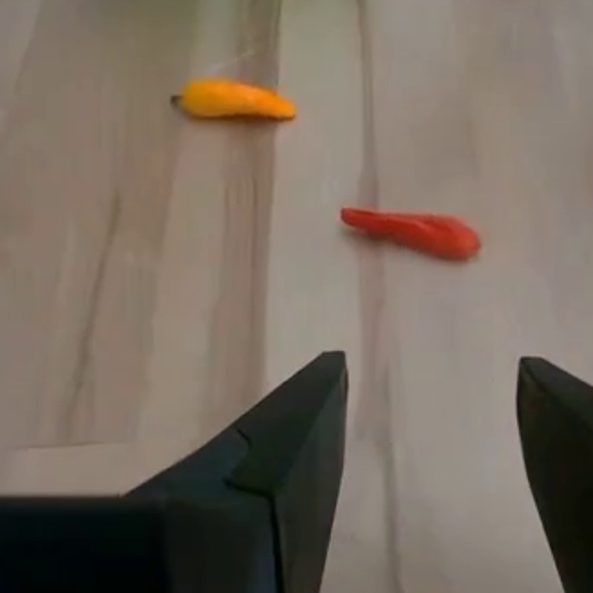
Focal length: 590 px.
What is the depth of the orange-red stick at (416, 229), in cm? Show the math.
Actual size ≈ 5.8 cm
Endpoints: (342, 211), (479, 245)
Size in the image = √((479 - 342)² + (245 - 211)²) = 141 px
Distance from the camera = focal length · actual size / size in the image = 590 · 5.8 / 141 = 24.3 cm
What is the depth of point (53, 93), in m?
0.298
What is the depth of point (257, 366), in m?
0.224
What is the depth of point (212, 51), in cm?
30.5
